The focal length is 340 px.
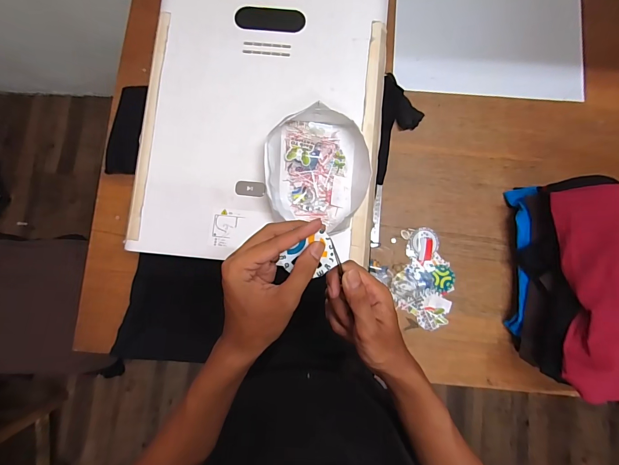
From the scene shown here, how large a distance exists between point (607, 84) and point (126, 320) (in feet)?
3.70

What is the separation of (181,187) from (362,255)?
320 mm

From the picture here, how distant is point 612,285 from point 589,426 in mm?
1287

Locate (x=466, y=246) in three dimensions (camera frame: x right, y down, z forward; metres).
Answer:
(0.323, 0.028, 0.710)

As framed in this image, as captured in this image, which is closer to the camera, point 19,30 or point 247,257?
point 247,257

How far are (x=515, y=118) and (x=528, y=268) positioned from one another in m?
0.33

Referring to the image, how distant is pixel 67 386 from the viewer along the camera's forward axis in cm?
142.5

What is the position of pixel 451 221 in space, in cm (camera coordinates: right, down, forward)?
(29.7, -2.4, 71.4)

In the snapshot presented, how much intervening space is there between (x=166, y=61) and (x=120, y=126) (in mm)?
235

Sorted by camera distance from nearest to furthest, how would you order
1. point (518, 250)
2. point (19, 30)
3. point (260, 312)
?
1. point (260, 312)
2. point (518, 250)
3. point (19, 30)

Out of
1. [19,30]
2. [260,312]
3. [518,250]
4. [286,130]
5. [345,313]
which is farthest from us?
[19,30]

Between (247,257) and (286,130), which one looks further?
(286,130)

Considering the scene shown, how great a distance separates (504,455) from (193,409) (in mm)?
1593

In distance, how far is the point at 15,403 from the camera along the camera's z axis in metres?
1.23

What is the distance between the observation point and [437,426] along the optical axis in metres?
0.37

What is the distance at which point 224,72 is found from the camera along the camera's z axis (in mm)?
573

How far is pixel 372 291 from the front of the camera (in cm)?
35.3

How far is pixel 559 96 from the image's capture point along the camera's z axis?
76.2cm

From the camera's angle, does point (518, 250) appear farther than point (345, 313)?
Yes

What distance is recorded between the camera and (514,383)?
685 millimetres

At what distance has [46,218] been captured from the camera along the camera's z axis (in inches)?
59.89

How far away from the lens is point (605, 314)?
546 millimetres

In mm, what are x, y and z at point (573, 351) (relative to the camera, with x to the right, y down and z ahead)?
(414, 187, 549)
